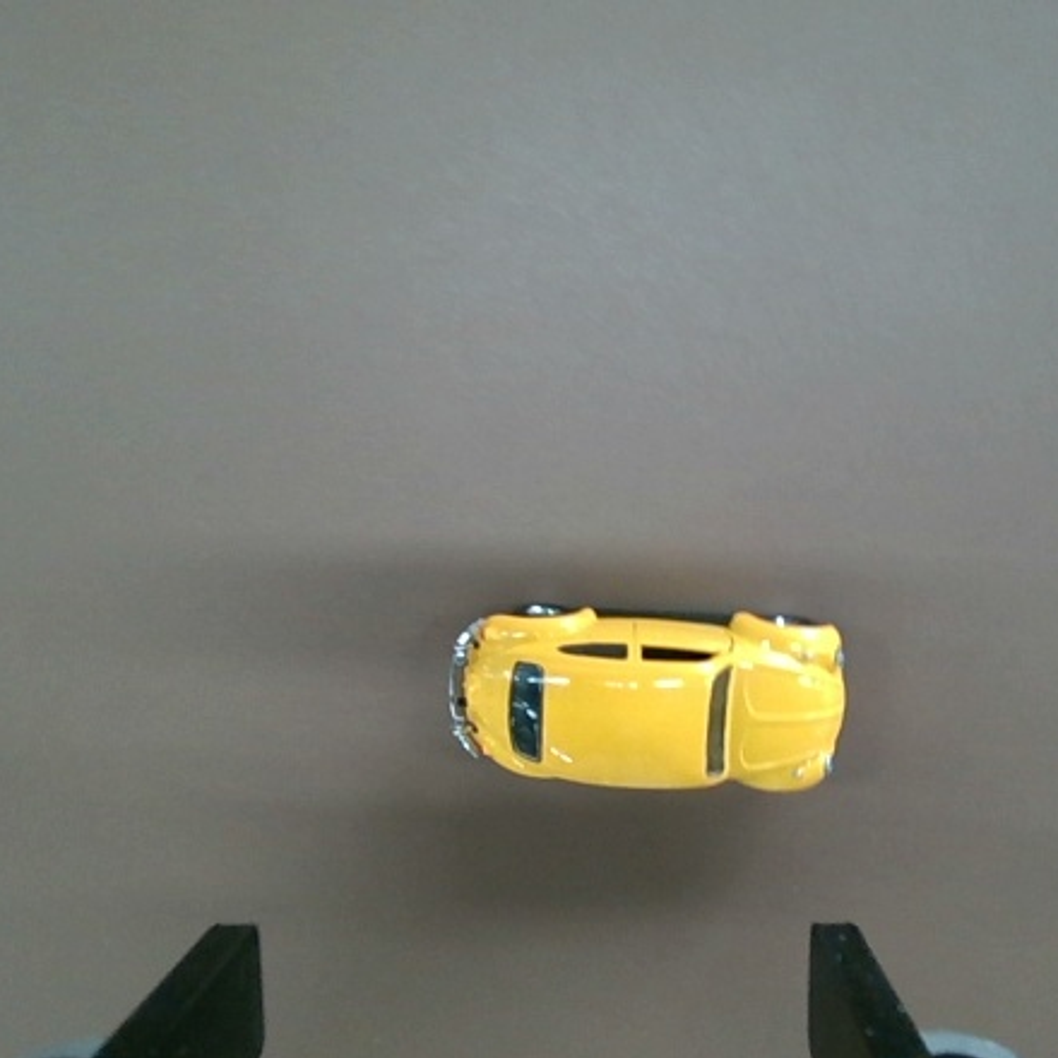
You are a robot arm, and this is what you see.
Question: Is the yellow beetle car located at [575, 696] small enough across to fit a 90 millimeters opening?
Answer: yes

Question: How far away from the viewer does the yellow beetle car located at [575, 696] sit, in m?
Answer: roughly 0.240 meters

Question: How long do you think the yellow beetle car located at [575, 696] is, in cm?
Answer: roughly 11.0 centimeters

